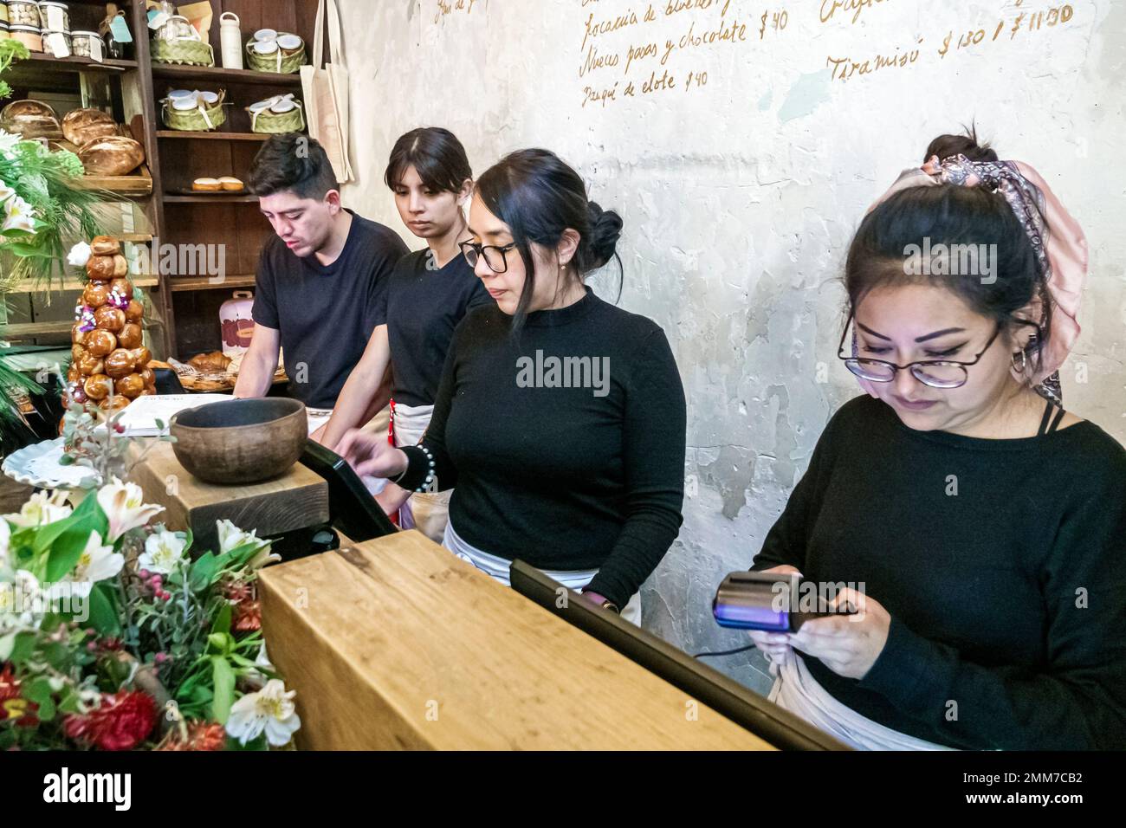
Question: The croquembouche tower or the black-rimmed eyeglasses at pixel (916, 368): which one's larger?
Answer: the croquembouche tower

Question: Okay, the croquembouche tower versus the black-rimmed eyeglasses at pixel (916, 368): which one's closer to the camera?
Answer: the black-rimmed eyeglasses

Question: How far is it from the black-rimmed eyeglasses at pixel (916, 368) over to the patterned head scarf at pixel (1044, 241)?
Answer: 182 mm

